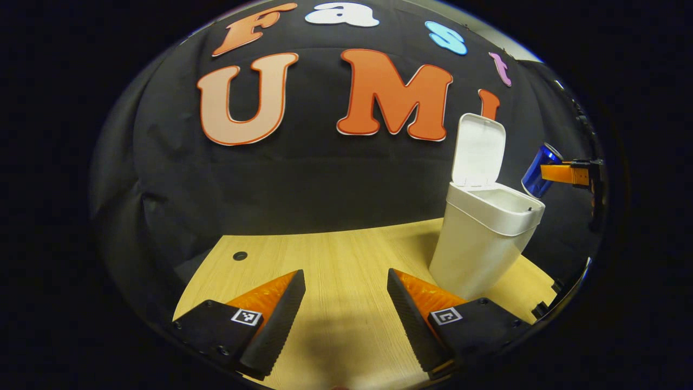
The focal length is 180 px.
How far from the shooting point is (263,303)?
82mm

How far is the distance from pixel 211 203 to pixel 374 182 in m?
0.547

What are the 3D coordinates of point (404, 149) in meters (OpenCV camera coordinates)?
(0.172, -0.166, 0.471)

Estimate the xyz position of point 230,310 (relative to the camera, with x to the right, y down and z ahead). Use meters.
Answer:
(-0.064, 0.070, 0.060)

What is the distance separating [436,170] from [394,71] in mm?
382

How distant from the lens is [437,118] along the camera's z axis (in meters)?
0.429

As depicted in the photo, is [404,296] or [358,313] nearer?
[404,296]

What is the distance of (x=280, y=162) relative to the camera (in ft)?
1.424

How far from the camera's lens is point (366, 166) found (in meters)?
0.482

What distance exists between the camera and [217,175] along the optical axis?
415 mm

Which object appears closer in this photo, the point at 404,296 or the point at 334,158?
the point at 404,296

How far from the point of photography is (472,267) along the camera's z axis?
0.247 m

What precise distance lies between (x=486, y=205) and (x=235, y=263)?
672mm

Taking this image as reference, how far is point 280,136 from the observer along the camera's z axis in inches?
15.65

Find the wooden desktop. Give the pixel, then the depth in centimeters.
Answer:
(335, 255), 50.8 centimeters

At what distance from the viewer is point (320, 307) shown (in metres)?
0.331

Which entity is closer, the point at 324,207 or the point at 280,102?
the point at 280,102

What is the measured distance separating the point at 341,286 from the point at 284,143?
445 mm
